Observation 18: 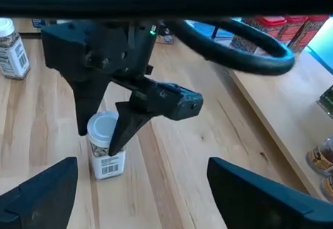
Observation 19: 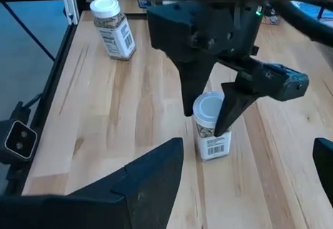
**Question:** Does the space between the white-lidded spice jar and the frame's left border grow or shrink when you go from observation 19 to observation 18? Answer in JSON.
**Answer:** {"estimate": "shrink"}

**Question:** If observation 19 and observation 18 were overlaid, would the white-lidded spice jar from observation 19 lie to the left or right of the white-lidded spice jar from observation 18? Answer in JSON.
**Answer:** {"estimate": "right"}

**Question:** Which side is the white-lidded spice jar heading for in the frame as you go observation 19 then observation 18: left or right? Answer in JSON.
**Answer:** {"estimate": "left"}

